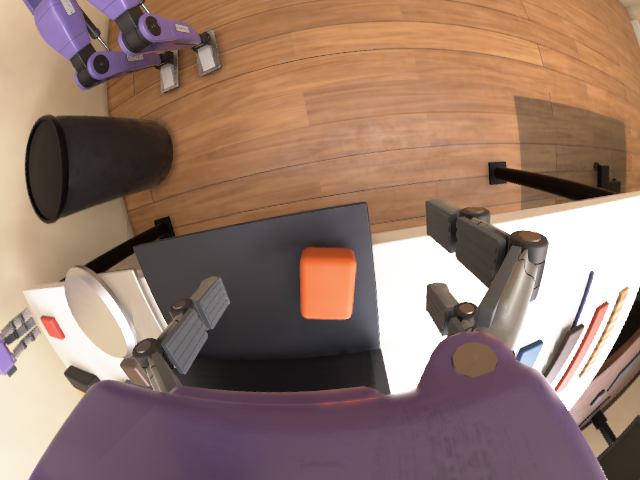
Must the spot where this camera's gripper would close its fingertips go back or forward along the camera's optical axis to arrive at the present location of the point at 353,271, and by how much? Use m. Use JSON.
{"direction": "forward", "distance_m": 0.045}

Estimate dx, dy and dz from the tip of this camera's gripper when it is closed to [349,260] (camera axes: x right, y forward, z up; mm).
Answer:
(21, 43, 6)

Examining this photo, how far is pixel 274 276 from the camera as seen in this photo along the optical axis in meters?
0.227

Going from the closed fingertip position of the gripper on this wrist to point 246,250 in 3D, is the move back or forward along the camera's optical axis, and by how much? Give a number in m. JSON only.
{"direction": "forward", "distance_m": 0.074}

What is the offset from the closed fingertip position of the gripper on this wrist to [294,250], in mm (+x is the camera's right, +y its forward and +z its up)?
(-24, 72, 13)

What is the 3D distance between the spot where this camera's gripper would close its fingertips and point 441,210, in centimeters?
7.7

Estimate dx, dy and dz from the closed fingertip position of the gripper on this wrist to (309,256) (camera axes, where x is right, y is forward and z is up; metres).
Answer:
(-0.010, 0.046, 0.009)

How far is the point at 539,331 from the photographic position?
0.829 ft

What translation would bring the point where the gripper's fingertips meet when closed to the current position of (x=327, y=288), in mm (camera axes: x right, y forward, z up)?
(5, 49, -17)

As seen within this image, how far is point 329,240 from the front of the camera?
8.38 inches

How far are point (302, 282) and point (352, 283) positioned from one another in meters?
0.040

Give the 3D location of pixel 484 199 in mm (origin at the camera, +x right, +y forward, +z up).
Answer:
(728, 908, 179)

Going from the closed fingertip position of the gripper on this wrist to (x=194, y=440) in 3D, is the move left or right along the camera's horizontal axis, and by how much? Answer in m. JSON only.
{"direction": "left", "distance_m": 0.018}

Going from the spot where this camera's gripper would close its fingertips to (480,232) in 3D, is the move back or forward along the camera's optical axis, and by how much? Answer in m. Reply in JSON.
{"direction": "back", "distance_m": 0.069}

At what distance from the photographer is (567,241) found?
0.204m

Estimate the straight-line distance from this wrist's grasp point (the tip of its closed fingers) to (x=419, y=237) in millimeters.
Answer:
114

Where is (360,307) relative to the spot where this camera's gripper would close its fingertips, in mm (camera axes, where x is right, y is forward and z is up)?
(39, 90, -45)

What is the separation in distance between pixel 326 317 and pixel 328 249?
0.059m

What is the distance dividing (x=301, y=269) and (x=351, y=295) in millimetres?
47

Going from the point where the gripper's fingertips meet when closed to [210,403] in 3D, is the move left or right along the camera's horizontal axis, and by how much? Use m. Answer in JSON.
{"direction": "left", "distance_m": 0.019}
